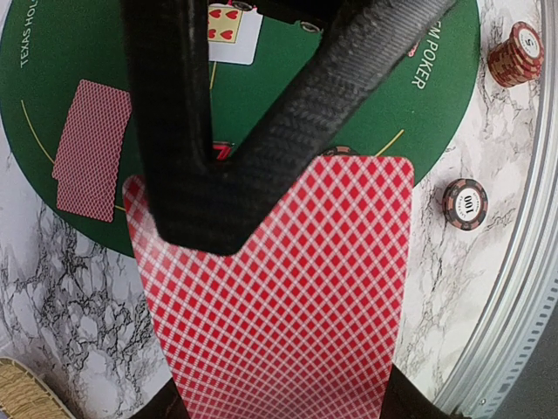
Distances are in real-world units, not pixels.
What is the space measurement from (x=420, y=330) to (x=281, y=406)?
0.21 meters

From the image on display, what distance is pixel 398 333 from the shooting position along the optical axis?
0.23m

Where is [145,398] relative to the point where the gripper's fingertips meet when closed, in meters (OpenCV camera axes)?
(-0.145, 0.135, 0.147)

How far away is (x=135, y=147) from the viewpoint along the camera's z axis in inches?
7.88

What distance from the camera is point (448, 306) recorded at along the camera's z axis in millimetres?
231

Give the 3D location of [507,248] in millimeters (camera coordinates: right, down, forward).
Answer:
(213, 31, 224)

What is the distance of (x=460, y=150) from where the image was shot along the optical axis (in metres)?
0.21

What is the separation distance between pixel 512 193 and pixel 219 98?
0.27m

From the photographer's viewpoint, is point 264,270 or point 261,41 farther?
point 261,41

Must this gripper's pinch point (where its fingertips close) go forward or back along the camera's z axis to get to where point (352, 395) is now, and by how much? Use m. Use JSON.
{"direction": "back", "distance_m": 0.025}

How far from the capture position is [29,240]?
21.1cm

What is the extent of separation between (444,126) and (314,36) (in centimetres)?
12.2

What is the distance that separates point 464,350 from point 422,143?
21.1 centimetres

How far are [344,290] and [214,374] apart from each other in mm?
37

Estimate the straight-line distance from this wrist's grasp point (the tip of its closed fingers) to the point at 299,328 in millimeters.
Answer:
43

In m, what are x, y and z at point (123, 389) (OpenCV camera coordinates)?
(-0.168, 0.181, 0.238)

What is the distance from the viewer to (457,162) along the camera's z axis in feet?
0.69

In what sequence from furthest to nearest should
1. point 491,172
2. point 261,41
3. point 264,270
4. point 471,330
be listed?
point 471,330 → point 491,172 → point 261,41 → point 264,270

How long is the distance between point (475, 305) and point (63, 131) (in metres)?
0.41

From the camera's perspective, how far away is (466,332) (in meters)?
0.24

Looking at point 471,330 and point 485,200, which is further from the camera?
point 471,330

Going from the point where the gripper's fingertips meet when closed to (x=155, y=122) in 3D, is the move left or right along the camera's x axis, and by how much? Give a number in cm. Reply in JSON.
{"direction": "left", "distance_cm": 2.0}

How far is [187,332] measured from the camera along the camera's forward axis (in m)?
0.06

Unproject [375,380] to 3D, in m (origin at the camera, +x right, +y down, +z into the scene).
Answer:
(0.025, 0.045, 0.070)

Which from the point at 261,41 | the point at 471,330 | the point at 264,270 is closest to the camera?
the point at 264,270

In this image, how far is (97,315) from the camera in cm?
22.4

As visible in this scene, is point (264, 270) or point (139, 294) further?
point (139, 294)
